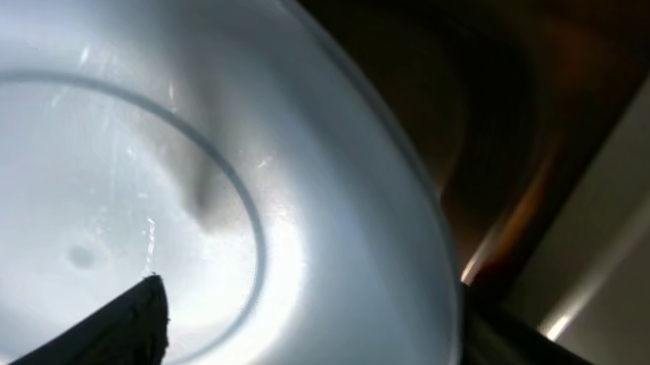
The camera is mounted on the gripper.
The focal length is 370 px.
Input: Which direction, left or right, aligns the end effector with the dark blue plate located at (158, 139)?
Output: left
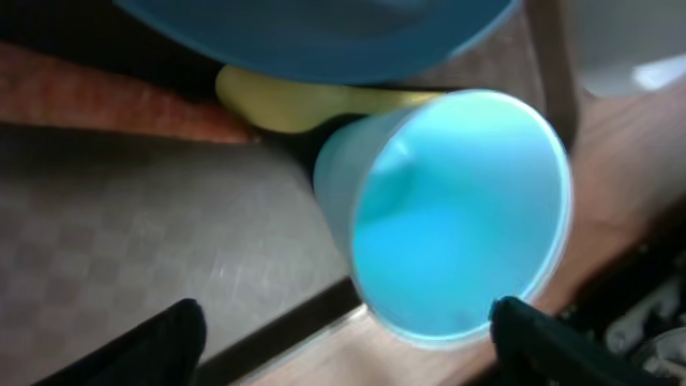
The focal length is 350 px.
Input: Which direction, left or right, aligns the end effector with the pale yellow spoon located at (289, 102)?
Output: left
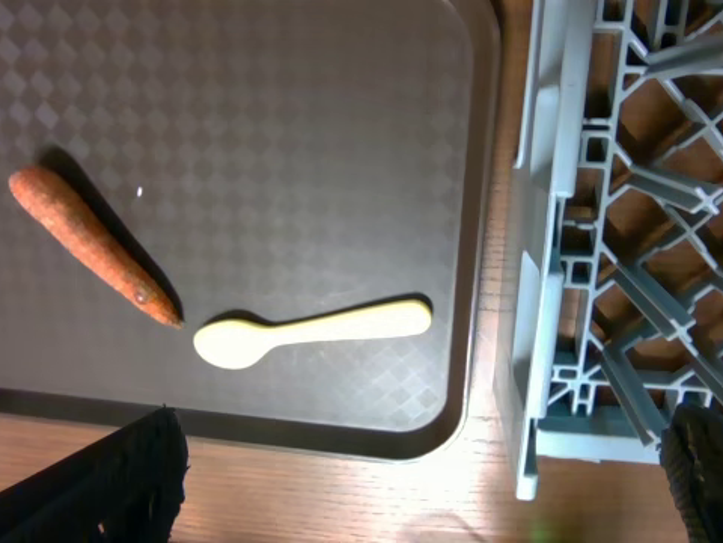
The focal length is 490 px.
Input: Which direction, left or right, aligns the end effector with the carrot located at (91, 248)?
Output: left
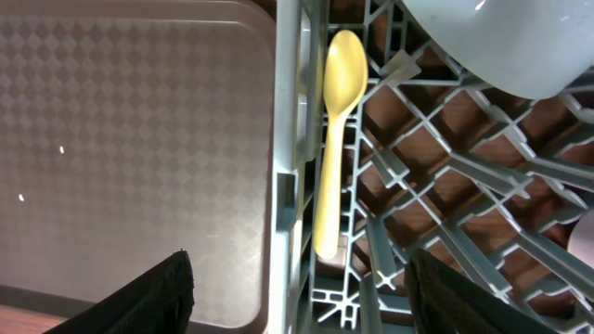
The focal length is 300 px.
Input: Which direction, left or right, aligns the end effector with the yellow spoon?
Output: right
